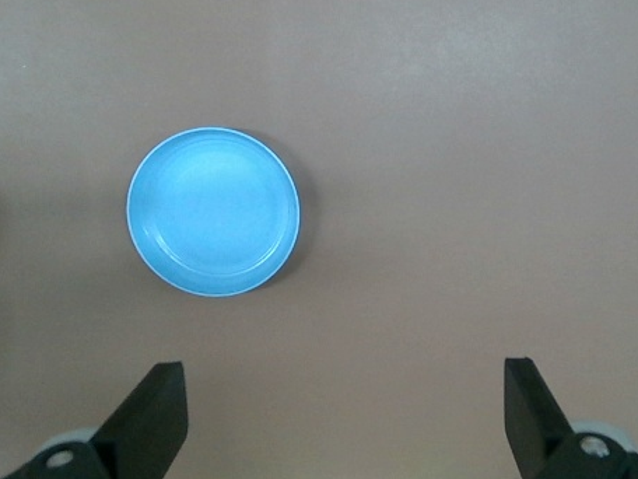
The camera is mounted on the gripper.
What's the minimum gripper opening that fits around the blue plate seen at 214,203? Answer in m. 0.20 meters
What's the camera depth reading for the blue plate seen at 214,203? Answer in m. 0.64 meters
